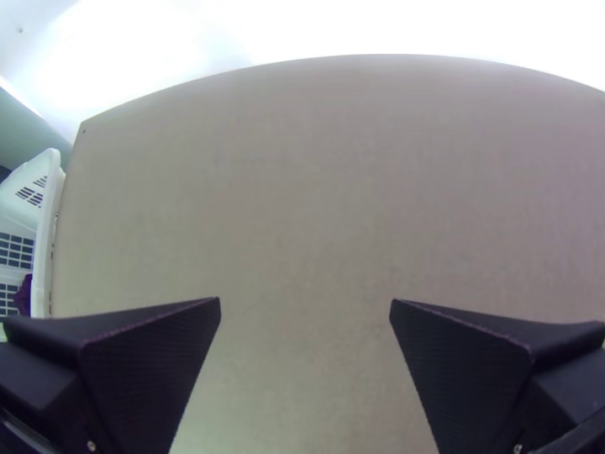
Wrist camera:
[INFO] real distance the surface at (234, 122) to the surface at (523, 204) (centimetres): 33.0
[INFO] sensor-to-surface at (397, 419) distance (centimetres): 20.9
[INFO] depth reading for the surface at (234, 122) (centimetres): 30.7
